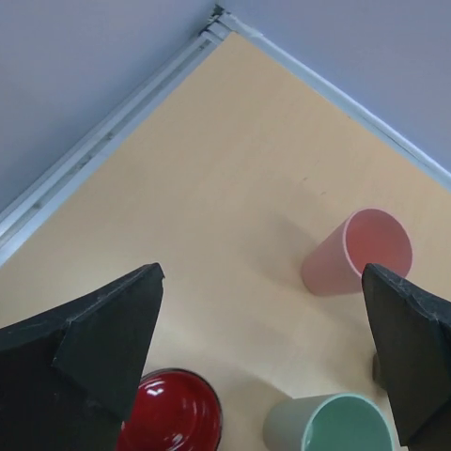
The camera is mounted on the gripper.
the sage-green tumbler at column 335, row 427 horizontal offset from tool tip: Right by 0.063m
